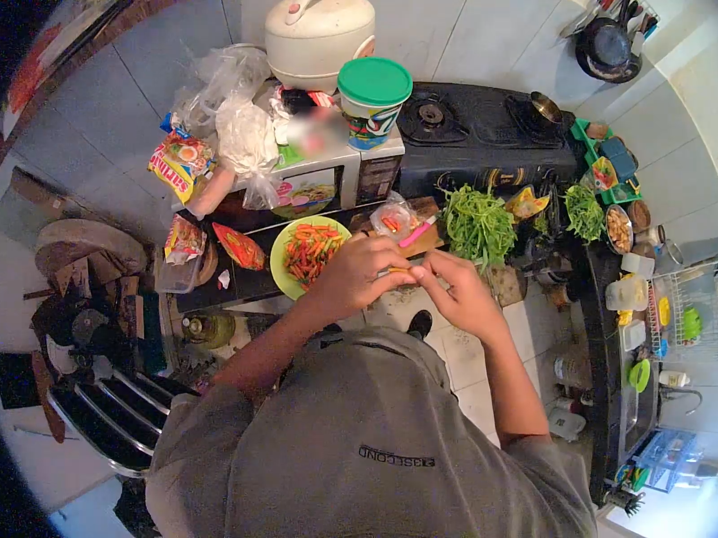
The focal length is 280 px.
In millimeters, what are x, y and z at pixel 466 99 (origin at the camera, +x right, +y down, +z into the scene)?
(323, -538, 703)

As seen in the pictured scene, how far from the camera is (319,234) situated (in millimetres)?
684

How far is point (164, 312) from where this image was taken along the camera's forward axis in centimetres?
136.0

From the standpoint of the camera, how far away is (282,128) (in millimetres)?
460

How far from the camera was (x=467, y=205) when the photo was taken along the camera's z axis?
648mm

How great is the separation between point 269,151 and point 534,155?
0.798 meters

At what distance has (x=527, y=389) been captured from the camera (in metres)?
0.322

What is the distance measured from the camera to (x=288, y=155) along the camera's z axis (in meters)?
0.472

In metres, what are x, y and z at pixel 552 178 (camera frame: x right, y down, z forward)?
(0.652, -0.315, 0.740)

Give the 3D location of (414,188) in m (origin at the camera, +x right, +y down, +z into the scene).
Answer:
(0.147, -0.217, 0.714)

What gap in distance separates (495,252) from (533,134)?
470 millimetres

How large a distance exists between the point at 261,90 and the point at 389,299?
1.200 metres

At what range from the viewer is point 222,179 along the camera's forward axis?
0.435 m

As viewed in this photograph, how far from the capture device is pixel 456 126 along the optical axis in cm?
69.6

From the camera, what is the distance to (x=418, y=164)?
2.311 feet
